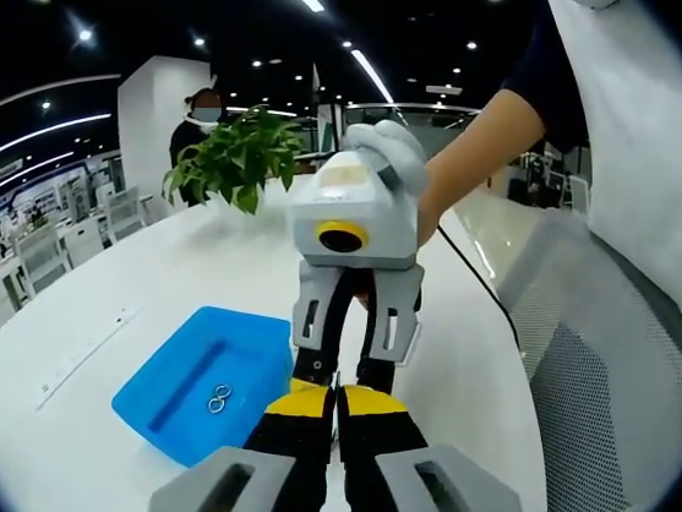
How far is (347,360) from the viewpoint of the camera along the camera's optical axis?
0.863 feet

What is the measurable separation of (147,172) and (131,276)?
308.2 cm

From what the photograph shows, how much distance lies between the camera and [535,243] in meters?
0.312

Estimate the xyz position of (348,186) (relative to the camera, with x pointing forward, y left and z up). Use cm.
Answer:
(12.5, -0.4, 3.4)

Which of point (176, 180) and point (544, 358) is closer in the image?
point (544, 358)

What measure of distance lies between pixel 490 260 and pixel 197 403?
2.811m

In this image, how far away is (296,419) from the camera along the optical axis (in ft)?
0.250

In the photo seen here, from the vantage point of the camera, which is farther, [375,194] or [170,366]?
[170,366]

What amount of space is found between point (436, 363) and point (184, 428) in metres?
0.268

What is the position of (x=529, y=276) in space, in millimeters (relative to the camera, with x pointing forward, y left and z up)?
(320, -291, -27)

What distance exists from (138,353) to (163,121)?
11.099ft

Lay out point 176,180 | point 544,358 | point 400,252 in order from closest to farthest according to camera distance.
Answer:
point 400,252 < point 544,358 < point 176,180

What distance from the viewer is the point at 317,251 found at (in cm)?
15.7

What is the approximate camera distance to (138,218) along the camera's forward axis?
2.161 m

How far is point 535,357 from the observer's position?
0.977ft

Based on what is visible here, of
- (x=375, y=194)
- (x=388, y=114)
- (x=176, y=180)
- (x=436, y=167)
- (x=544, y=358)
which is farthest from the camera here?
(x=388, y=114)

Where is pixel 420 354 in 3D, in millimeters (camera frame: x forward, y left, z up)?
(264, -90, -109)

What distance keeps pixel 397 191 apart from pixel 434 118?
20.445 ft

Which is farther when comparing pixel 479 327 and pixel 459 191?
pixel 479 327

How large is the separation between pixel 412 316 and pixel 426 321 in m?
0.182

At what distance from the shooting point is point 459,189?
21.3 cm

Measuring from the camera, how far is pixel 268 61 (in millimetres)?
3355

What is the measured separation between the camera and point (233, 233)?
0.686 meters
